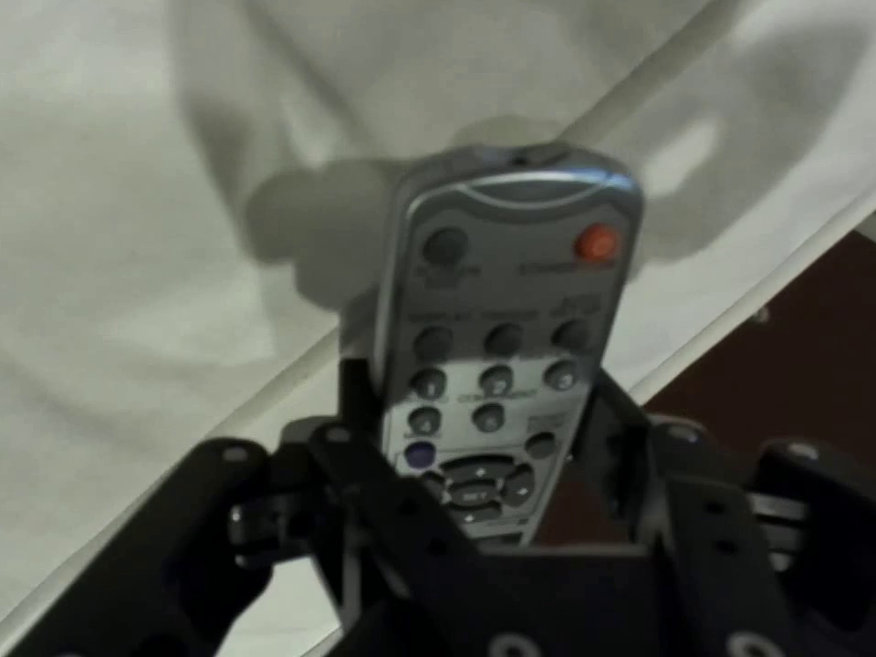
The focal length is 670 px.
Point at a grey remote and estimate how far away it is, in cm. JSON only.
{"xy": [505, 291], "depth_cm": 13.3}
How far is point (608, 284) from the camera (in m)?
0.136
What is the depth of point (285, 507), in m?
0.116
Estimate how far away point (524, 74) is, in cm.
15.1
